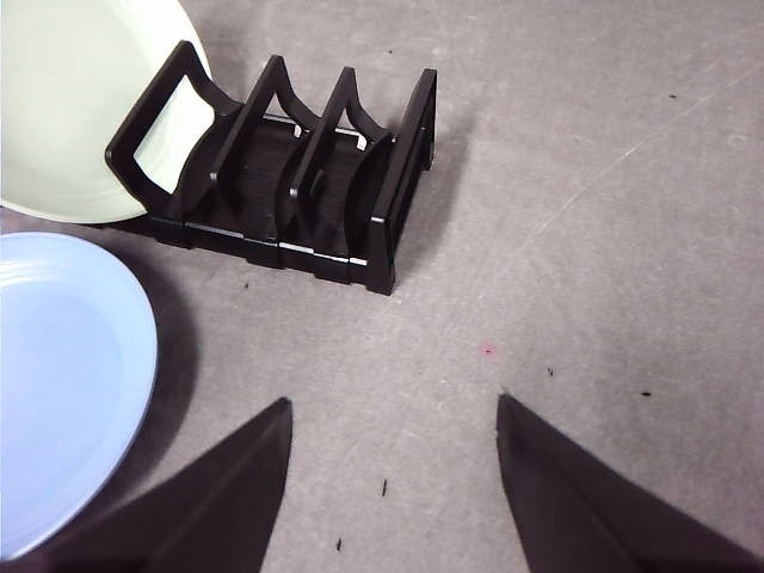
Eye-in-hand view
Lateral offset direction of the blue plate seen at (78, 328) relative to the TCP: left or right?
Left

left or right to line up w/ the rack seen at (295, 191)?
Left

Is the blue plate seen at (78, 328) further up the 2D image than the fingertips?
Yes

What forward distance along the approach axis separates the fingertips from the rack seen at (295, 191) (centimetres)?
Around 18.2 cm

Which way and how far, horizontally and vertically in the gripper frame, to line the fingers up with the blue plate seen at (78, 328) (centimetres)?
18.9 cm left, then 7.0 cm down

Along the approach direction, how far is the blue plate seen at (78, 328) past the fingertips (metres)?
Around 0.190 m

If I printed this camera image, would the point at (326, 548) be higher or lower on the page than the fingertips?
Lower

